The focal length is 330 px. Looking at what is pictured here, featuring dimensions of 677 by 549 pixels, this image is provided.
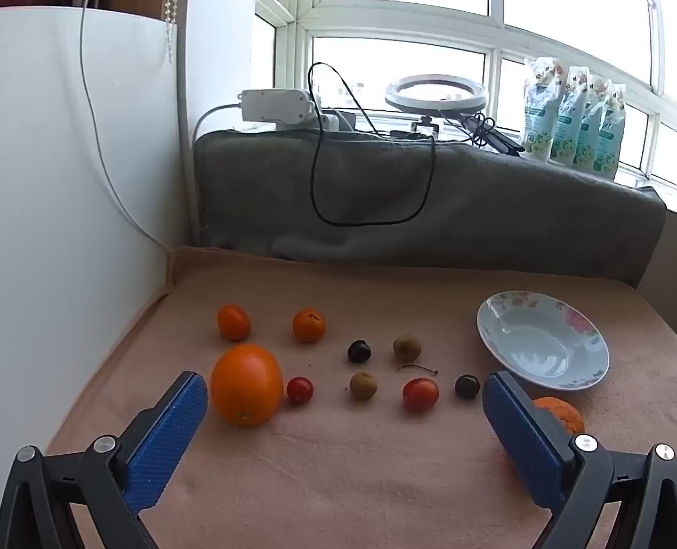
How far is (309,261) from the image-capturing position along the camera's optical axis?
479 mm

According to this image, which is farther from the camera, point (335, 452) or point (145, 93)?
point (145, 93)

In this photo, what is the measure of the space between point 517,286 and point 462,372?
20.6 cm

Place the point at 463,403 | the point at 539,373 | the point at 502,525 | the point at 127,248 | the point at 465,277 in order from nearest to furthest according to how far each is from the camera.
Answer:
the point at 502,525 → the point at 463,403 → the point at 539,373 → the point at 127,248 → the point at 465,277

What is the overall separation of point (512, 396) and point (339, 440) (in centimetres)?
20.2

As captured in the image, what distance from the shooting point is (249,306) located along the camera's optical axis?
0.408 meters

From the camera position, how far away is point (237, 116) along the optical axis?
463mm

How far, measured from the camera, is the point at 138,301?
36.7cm

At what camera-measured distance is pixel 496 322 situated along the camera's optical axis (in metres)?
0.363

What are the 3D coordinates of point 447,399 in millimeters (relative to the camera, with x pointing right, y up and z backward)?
(105, -120, -288)

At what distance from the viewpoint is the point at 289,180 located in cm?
43.3

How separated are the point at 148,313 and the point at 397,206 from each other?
14.18 inches

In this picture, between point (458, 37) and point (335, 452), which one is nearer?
point (335, 452)

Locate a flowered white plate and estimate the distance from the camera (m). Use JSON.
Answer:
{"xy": [543, 339], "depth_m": 0.349}

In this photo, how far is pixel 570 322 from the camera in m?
0.351

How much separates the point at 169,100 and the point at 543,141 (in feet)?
2.165

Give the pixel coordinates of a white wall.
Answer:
[32,191]

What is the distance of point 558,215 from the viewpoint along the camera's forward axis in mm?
411

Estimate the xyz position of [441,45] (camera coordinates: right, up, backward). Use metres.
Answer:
(0.364, 0.830, -0.931)
